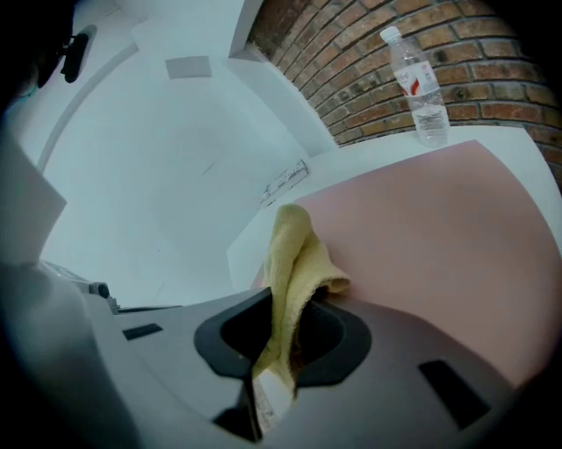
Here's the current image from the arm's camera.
When the surface at [361, 173] and the surface at [295, 103] are compared by camera distance, the farther is the surface at [295, 103].
When the surface at [292, 120] and the surface at [370, 261] are compared by camera distance, the farther is the surface at [292, 120].
When the surface at [253, 267] and the surface at [399, 203] are compared by camera distance, the farther is the surface at [253, 267].
The depth of the surface at [175, 146] is forty-seven centimetres.
